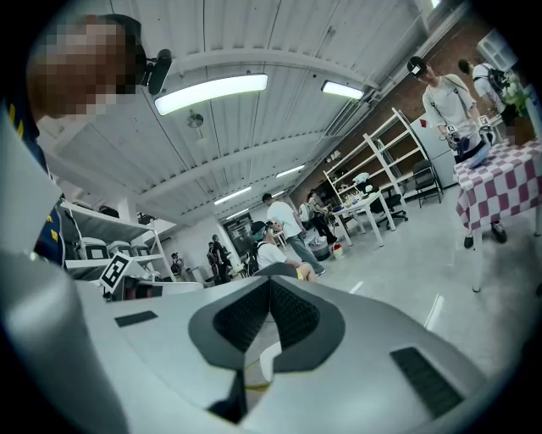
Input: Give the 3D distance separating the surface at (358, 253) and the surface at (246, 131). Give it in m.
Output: About 3.11 m
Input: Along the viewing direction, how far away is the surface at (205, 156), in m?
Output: About 2.32 m
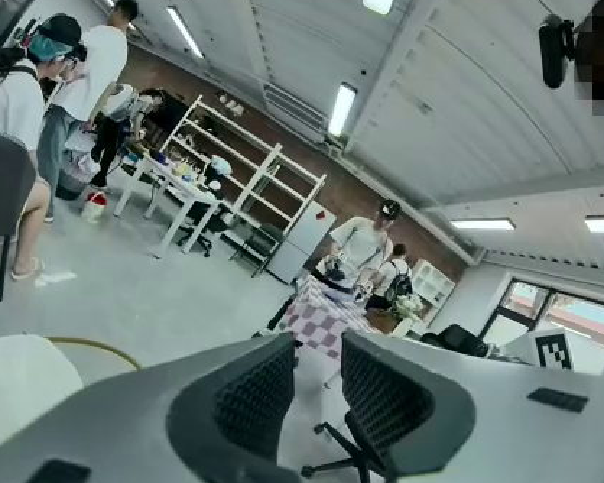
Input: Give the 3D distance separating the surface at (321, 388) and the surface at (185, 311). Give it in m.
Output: About 1.37 m
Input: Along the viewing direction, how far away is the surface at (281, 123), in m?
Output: About 4.27 m
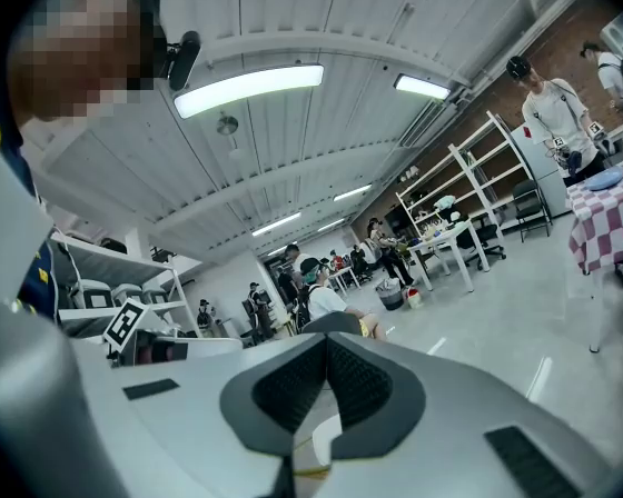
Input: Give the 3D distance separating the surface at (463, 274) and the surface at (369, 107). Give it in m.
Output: About 2.79 m
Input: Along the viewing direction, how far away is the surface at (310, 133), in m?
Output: About 2.31 m
